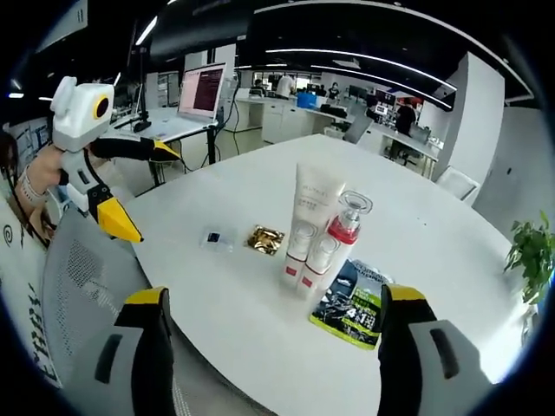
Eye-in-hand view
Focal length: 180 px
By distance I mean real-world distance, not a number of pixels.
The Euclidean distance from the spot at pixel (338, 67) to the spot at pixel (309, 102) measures 340 cm.
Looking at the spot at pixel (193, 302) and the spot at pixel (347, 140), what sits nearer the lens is the spot at pixel (193, 302).
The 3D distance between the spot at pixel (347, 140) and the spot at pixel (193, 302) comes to 220 cm.
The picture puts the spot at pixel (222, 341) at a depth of 19 cm.
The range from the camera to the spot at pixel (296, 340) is 20 cm.
